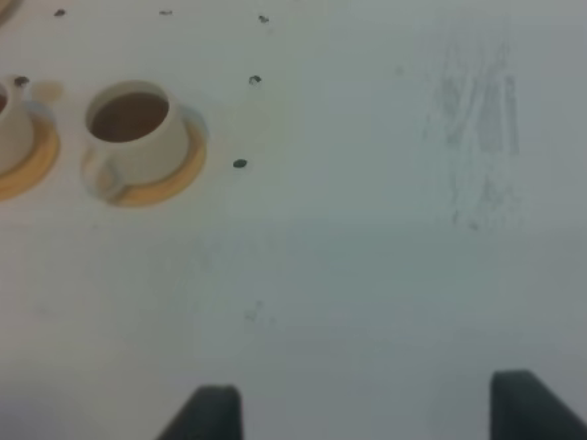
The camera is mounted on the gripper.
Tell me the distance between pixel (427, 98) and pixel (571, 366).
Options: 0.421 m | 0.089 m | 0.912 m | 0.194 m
0.194 m
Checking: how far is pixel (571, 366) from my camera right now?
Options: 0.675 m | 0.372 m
0.372 m
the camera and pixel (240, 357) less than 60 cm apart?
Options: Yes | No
Yes
